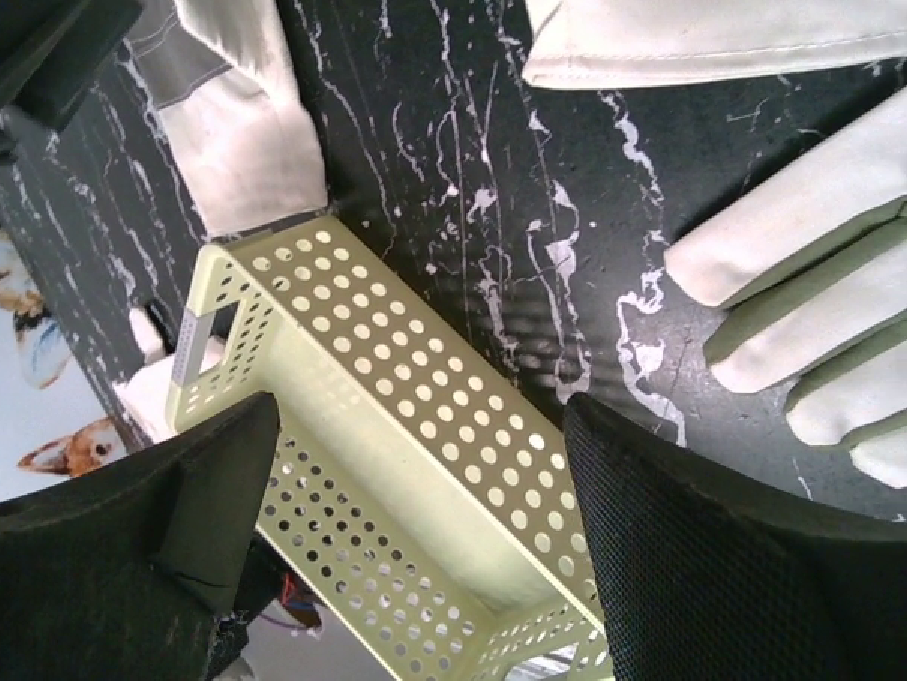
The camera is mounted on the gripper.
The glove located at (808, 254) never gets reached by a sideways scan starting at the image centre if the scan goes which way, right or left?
left
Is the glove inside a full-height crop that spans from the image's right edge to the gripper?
yes
